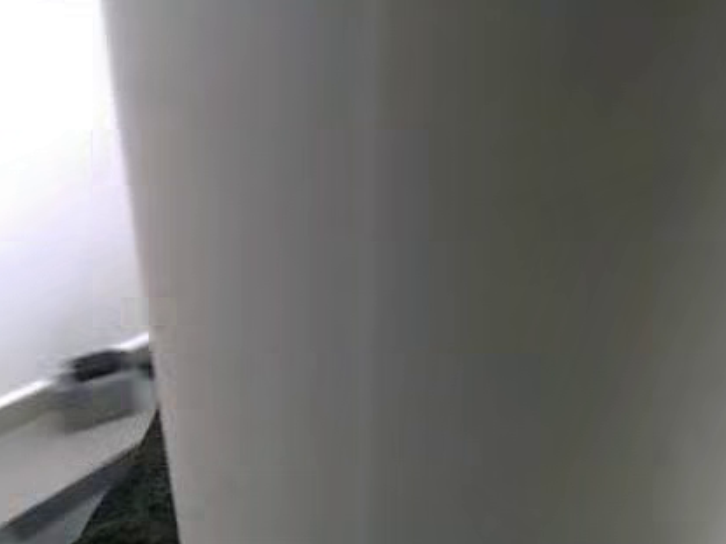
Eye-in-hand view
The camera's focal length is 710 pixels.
[request] what is distance of the spot at (532, 223) to the camera
Roughly is fine.
[reply] Depth: 0.05 m.
[request] What's the camera depth reading for the spot at (564, 263)? Roughly is fine.
[reply] Somewhere near 0.05 m.
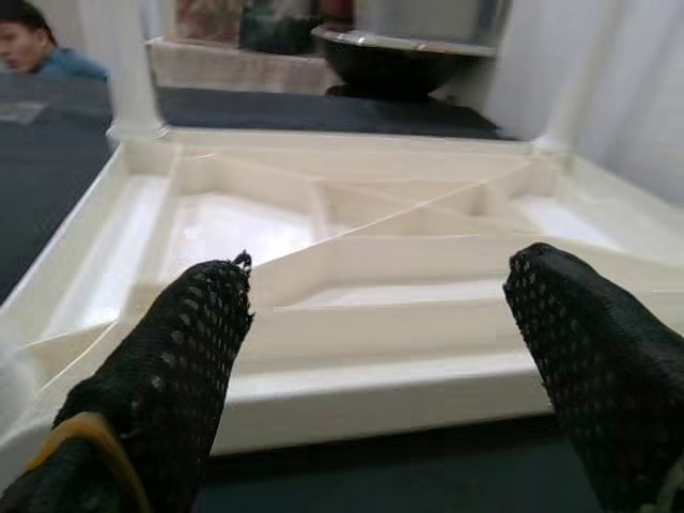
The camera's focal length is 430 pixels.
[request] what is distance of the spot at (569, 316) to the camera
Roughly is fine.
[reply] Depth: 0.08 m.
[request] What's the camera depth reading for the spot at (666, 327)? Roughly is fine.
[reply] Somewhere near 0.07 m.
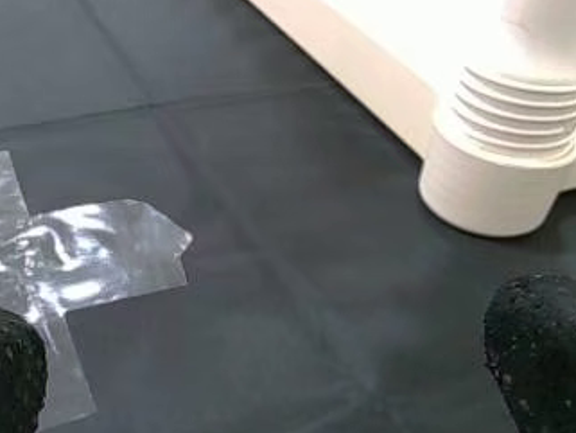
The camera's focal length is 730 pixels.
[request] what is distance of the spot at (72, 81) to the camera
Roughly is fine.
[reply] Depth: 0.33 m.
[request] What's the camera depth reading for the spot at (151, 60)? Roughly is fine.
[reply] Somewhere near 0.35 m.
